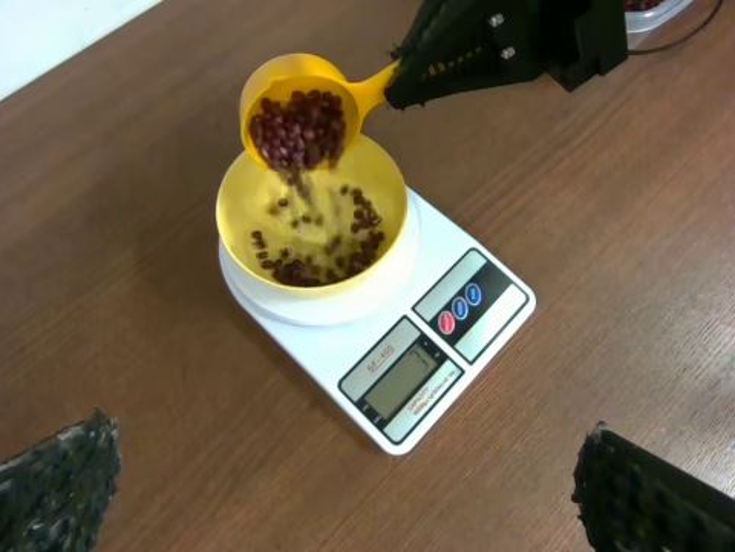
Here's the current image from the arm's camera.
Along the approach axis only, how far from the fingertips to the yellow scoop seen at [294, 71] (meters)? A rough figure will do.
0.19 m
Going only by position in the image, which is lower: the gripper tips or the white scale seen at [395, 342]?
the gripper tips
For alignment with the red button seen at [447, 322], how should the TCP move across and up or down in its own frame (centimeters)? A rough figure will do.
right by 6 cm; down by 11 cm
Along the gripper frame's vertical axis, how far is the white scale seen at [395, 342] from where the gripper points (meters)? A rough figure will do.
down by 0.12 m
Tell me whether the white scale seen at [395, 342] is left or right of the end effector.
right
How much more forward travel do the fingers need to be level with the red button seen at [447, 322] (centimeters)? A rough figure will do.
22 cm
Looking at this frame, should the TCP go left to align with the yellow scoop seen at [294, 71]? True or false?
true
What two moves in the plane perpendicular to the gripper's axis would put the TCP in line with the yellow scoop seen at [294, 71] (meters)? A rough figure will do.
left by 0.03 m; up by 0.06 m
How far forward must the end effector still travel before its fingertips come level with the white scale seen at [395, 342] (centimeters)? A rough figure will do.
21 cm
